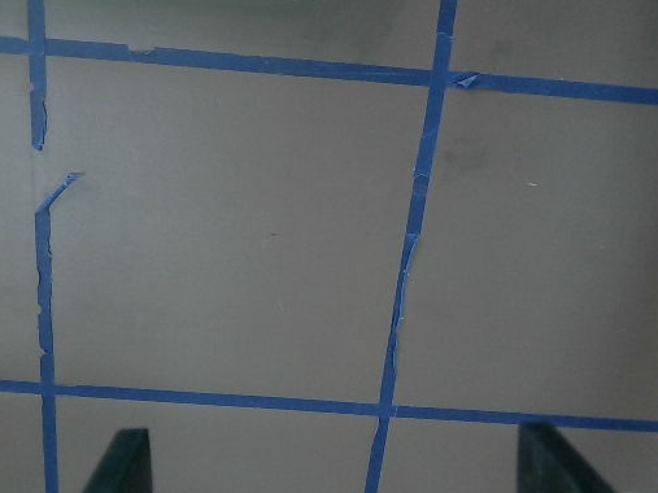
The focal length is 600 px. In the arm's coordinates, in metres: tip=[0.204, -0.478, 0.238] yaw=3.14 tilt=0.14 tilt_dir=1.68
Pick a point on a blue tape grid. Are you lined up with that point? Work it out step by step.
Blue tape grid: at (39, 46)
Spot straight below the gripper: (299, 221)
Offset right in the image: about -0.154 m
Offset up in the image: about 0.115 m
Image right, in the arm's axes = (cos(yaw), sin(yaw)) = (cos(3.14), sin(3.14)) = (-1.000, 0.002)
Image up, in the arm's axes = (-sin(yaw), cos(yaw)) = (-0.002, -1.000)
Move = offset right * image right + offset up * image up = -0.154 * (-1.000, 0.002) + 0.115 * (-0.002, -1.000) = (0.154, -0.115) m
Goal = tip + move = (0.204, -0.478) + (0.154, -0.115) = (0.358, -0.593) m
Distance to move = sqrt(0.154^2 + (-0.115)^2) = 0.192 m
Lined up (within 0.02 m)? 0.192 >= 0.02, so no
